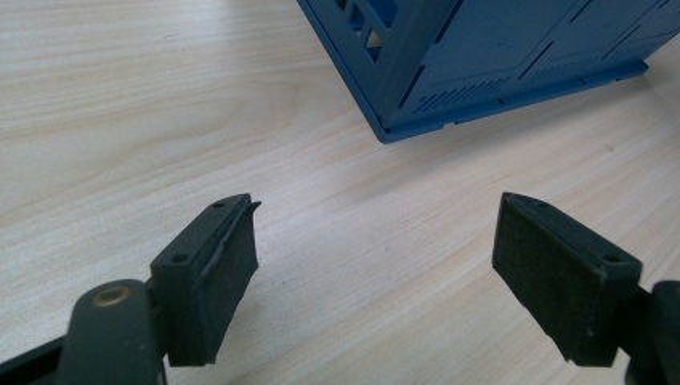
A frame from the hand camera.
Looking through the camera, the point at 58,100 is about 14 cm away.
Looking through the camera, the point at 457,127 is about 19 cm away.
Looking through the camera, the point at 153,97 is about 15 cm away.
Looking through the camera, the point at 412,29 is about 13 cm away.
